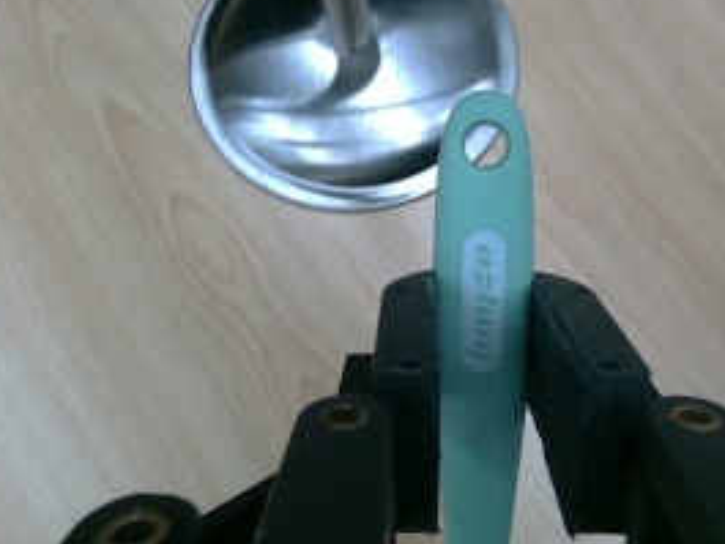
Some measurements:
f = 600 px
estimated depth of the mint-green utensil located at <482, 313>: 9.7 cm
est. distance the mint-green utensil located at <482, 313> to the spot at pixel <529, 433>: 14.8 cm
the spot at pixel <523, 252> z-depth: 9.5 cm
